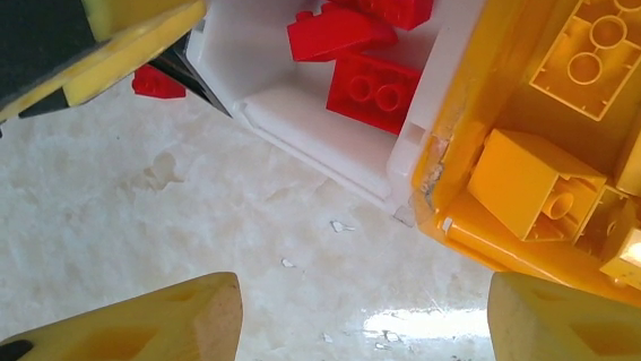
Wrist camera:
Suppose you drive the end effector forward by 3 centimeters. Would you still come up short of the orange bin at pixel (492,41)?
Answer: yes
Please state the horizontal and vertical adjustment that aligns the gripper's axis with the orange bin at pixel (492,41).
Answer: 4.2 centimeters right and 3.5 centimeters up.
